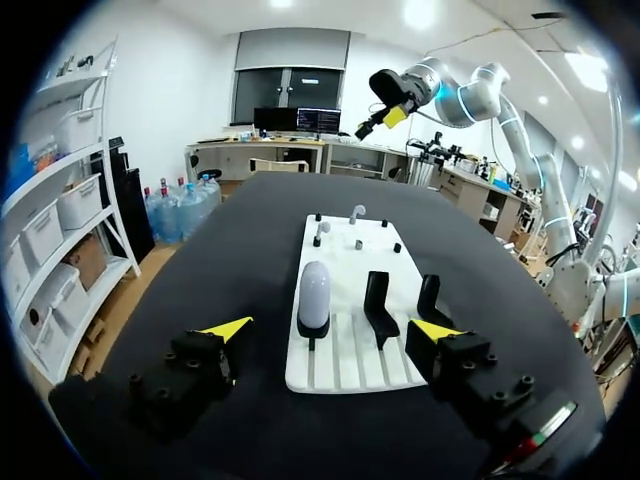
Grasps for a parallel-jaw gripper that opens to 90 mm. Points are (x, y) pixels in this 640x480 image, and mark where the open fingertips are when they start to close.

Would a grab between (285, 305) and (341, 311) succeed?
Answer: Yes

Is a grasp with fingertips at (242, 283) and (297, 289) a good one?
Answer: No

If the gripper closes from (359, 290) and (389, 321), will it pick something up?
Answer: No

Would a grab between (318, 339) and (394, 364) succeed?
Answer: No

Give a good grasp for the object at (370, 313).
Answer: [[353, 317], [397, 316]]

